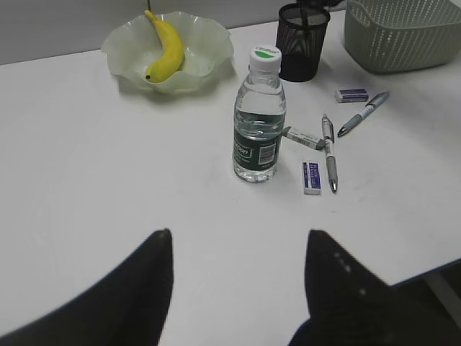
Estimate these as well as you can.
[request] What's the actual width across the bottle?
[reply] 0.055 m.
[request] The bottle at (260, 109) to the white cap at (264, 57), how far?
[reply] 0.055 m.
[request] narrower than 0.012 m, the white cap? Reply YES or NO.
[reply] NO.
